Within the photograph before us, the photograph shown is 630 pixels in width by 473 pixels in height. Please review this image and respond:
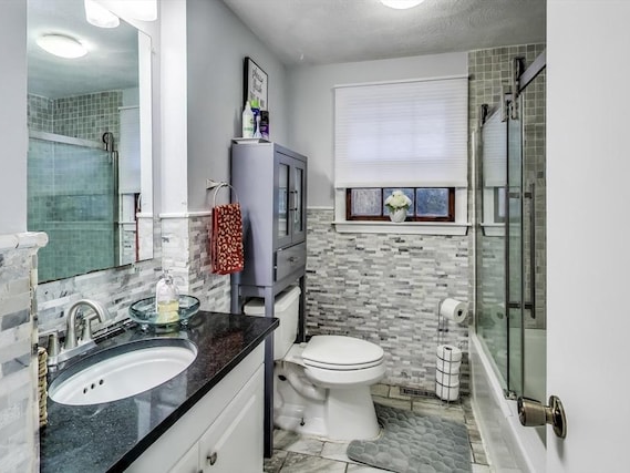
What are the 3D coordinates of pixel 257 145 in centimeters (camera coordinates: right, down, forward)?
(-31, -50, 196)

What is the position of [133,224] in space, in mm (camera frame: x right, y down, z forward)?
(-772, -52, 1533)

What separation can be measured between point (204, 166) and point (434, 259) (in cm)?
170

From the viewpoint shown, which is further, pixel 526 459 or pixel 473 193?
pixel 473 193

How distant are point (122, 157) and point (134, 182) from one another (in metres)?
0.11

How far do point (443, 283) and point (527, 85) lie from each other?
1.42m

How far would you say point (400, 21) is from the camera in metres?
2.09

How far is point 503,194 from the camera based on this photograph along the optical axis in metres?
1.92

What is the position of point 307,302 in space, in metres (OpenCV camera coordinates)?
(-0.06, 0.53, 2.84)

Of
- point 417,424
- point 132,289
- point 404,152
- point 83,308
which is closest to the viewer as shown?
point 83,308

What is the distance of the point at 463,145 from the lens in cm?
249

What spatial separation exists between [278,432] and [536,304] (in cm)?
157

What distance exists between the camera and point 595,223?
491 mm

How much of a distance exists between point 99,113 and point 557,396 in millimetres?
1623

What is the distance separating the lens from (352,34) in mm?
2262

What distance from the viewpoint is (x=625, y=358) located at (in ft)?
1.37

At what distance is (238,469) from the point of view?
1.24 meters

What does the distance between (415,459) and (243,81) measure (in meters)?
2.32

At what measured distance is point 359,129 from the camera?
2.68 metres

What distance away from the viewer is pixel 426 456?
1.87m

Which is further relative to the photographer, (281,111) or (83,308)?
(281,111)

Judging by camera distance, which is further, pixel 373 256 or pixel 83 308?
pixel 373 256

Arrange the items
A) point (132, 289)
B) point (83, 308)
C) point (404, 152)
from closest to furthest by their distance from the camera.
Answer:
point (83, 308)
point (132, 289)
point (404, 152)
